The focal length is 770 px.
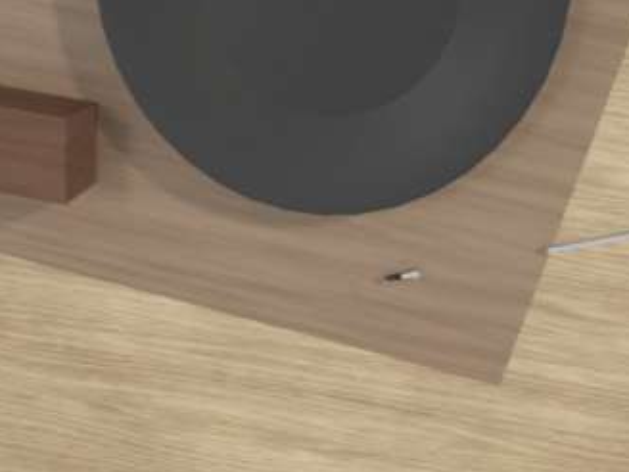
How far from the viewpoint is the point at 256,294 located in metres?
0.427

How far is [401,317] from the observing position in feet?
1.376

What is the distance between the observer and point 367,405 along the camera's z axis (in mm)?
443

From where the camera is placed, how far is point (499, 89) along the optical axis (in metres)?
0.354

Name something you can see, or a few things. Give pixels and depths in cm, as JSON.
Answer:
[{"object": "bolt", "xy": [403, 275], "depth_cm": 40.5}, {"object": "block", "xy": [6, 139], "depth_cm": 37.4}]

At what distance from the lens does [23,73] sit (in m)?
0.402

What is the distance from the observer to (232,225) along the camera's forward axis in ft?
1.360

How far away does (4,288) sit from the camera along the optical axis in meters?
0.450

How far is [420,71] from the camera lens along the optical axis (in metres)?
0.367
